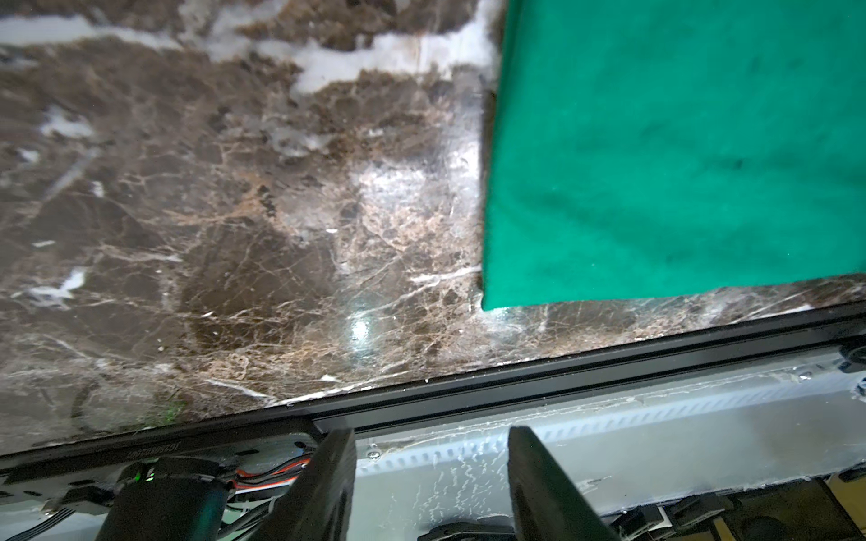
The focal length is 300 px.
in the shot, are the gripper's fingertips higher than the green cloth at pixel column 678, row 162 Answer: No.
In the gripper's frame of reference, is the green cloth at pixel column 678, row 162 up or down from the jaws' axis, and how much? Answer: You'd move 0.071 metres up.
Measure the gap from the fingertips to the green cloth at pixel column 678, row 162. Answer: My estimate: 0.127 metres.
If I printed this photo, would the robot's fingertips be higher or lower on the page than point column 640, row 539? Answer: The robot's fingertips are higher in the photo.
